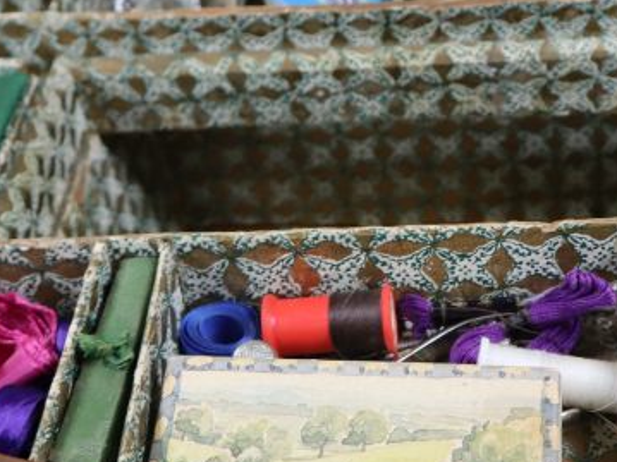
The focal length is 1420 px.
**Question:** How far do you reckon the white thread spool seen at (574, 376) is from the red thread spool seen at (334, 323)?
[a] 0.082 meters
[b] 0.153 meters
[c] 0.285 meters
**Answer:** a

**Question:** The red thread spool seen at (334, 323): how long?
[a] 0.046 meters
[b] 0.025 meters
**Answer:** a

